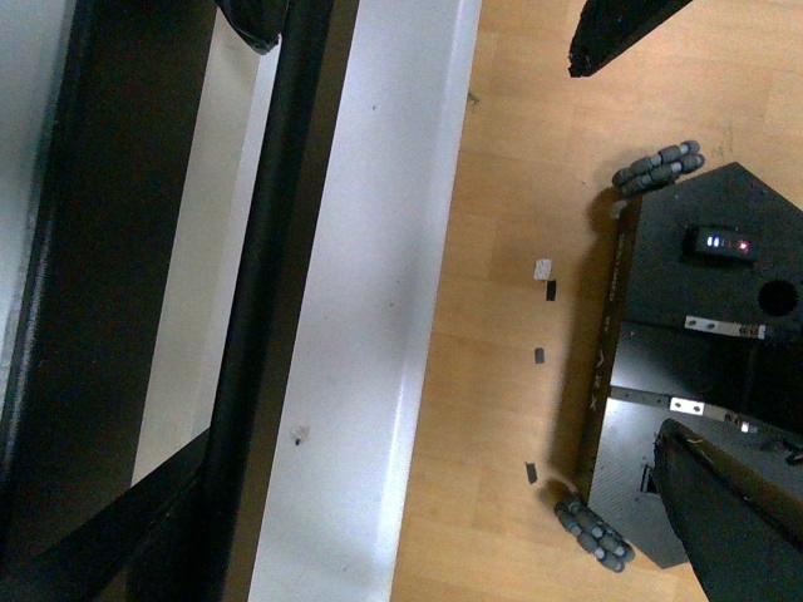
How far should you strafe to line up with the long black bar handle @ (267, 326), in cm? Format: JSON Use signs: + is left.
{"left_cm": 2.9}

